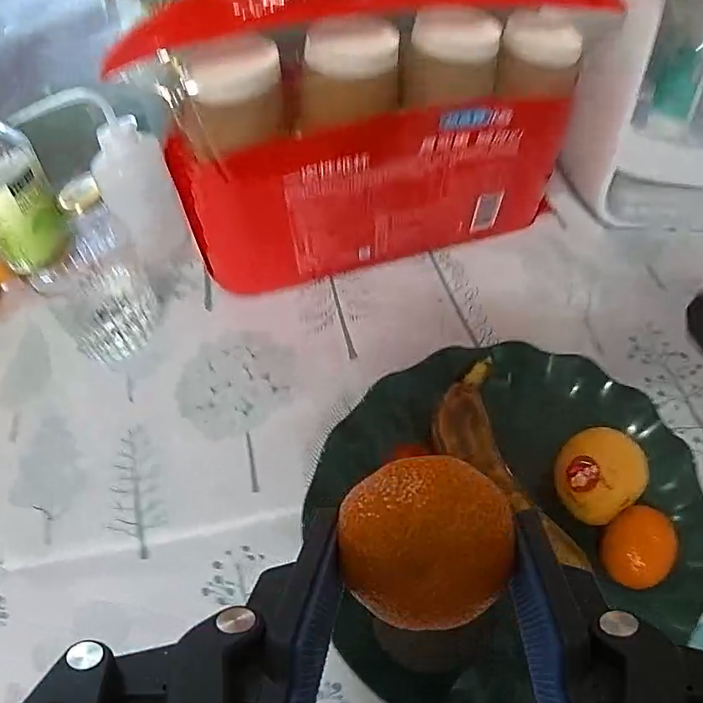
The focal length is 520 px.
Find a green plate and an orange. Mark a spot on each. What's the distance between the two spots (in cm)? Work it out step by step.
Green plate: pixel (540, 397), depth ≈ 32.8 cm
Orange: pixel (423, 529), depth ≈ 10.1 cm
Difference in the image plane ≈ 8.2 cm
Depth difference = 32.8 - 10.1 = 22.7 cm
Total distance = √(difference in the image plane² + depth difference²) = √(8.2² + 22.7²) = 24.1 cm
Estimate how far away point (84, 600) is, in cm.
25.6
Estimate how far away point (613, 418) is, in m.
0.319
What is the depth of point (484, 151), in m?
0.323
